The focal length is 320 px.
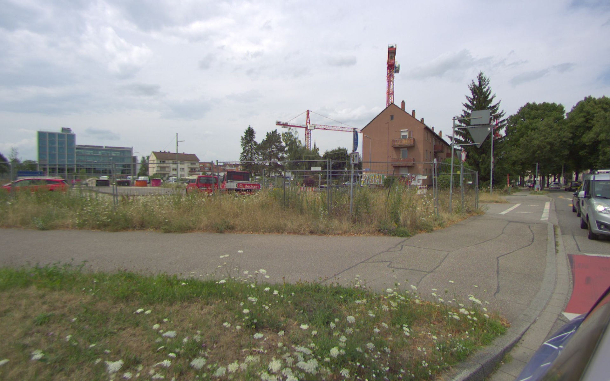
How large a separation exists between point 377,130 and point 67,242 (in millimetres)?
46528

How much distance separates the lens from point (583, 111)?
57849mm

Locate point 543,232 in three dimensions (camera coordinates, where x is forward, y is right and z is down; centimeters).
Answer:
(884, 680, 123)

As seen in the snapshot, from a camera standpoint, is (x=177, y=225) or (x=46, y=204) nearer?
(x=177, y=225)

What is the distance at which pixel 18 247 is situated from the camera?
6.63 meters

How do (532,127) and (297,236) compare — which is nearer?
(297,236)

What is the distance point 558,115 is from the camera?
61.8 meters

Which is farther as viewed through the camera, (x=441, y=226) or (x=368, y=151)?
(x=368, y=151)

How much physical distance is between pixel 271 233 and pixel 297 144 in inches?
2521

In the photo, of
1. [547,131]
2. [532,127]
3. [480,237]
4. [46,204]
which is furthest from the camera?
[532,127]

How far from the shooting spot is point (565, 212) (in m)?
16.1

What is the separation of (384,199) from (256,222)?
401 cm

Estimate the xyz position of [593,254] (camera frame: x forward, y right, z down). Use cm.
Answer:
(655, 606, 136)

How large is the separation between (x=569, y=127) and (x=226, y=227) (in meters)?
67.6

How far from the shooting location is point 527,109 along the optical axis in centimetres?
6584

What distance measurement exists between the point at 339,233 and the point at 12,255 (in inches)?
272

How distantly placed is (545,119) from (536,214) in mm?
54849

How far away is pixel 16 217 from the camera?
9458mm

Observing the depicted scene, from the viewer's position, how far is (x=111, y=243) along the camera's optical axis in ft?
23.0

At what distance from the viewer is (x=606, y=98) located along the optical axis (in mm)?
57632

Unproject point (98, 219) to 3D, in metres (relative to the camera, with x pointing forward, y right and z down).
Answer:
(8.82, -5.66, 0.87)

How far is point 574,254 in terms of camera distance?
6.54 metres

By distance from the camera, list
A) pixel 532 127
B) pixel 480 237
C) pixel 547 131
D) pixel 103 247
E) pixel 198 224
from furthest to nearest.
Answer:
pixel 532 127
pixel 547 131
pixel 198 224
pixel 480 237
pixel 103 247
